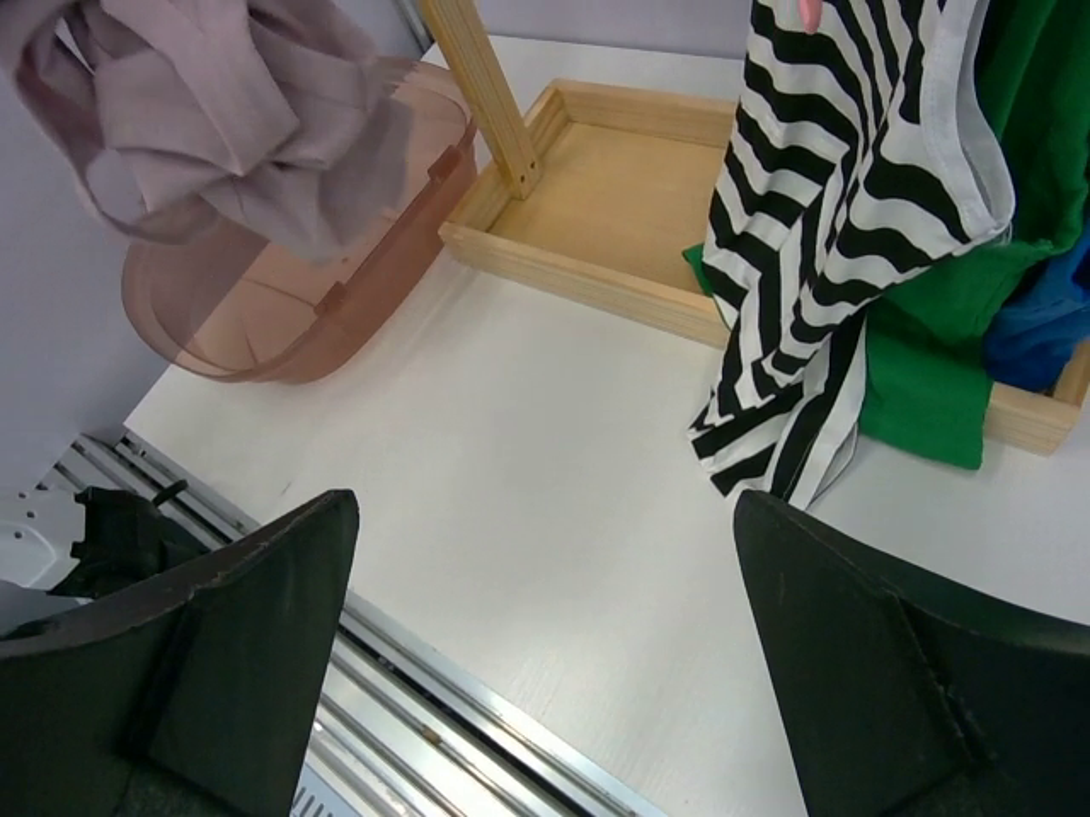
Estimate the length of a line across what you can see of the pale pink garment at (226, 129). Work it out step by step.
Real span: about 23.0 cm
Opposite edges: (45, 129), (407, 129)
Apparent span = 407 - 45 = 362 px
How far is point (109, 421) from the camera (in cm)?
82.9
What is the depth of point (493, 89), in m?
0.644
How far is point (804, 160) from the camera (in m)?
0.498
